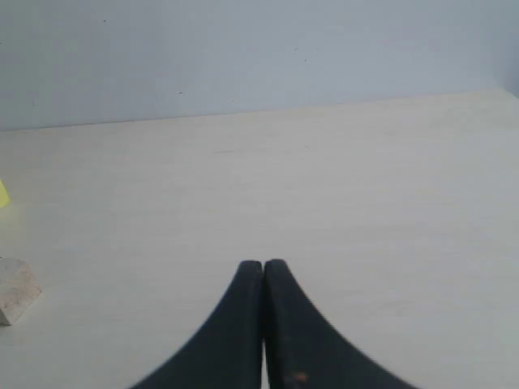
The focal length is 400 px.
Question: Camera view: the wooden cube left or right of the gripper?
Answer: left

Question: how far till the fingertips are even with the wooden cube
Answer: around 189 millimeters

